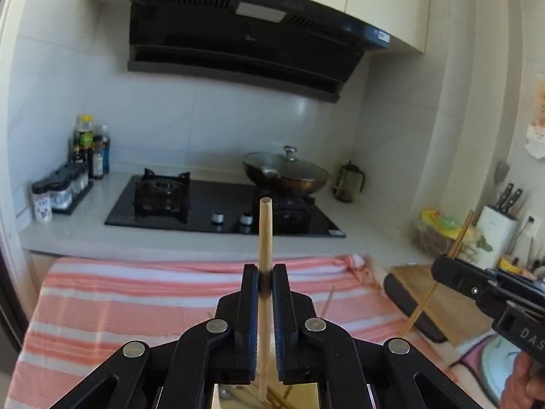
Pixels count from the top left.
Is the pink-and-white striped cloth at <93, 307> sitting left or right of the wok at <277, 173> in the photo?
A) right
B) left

B) left

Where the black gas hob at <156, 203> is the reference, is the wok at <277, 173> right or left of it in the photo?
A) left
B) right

B) right

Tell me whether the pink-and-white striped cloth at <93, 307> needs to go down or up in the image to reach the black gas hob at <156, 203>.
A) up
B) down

A) up

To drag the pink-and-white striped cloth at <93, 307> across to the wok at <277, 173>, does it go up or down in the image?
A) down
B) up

B) up

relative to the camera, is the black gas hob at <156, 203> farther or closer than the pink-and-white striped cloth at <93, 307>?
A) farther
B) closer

A) farther

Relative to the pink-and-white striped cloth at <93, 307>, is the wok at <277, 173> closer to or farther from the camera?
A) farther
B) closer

A) farther

